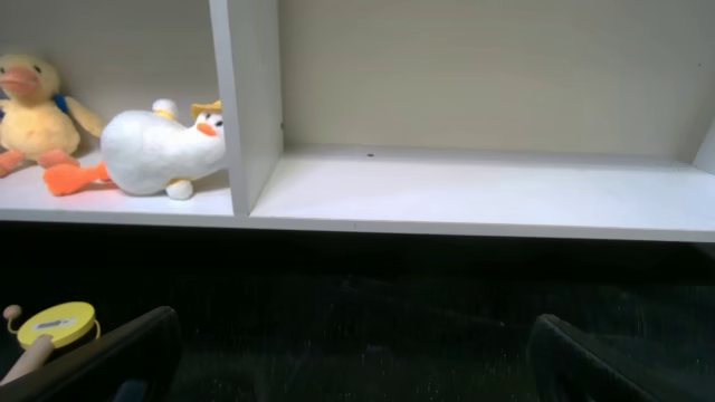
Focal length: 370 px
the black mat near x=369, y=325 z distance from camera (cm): 32.3
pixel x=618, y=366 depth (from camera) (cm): 7.0
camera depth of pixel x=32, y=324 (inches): 11.8
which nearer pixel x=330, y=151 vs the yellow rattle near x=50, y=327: yellow rattle near x=50, y=327
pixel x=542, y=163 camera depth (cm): 45.4
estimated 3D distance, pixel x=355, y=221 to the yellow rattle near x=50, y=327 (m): 0.265
